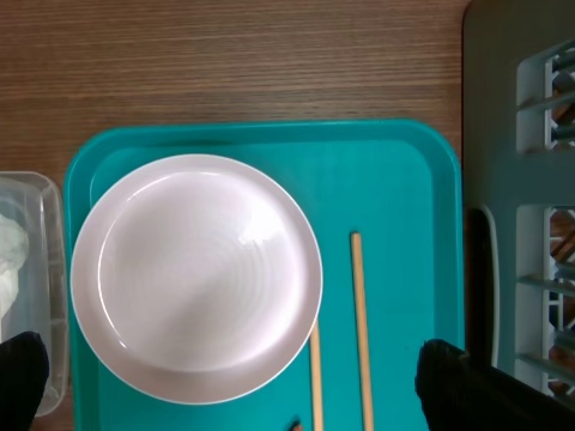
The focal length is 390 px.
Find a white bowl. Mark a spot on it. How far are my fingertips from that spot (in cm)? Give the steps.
Where the fingertips would meet: pixel (229, 354), depth ≈ 9.5 cm
White bowl: pixel (197, 277), depth ≈ 30.4 cm
Ahead = object depth - fingertip depth = 30.4 - 9.5 = 20.9 cm
Right of the fingertips ≈ -2.8 cm
Down from the fingertips ≈ 1.3 cm
Straight-line distance = √(ahead² + right² + down²) = √(20.9² + (-2.8)² + 1.3²) = 21.1 cm
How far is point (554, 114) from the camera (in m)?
0.24
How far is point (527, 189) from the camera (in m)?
0.25
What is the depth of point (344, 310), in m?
0.31
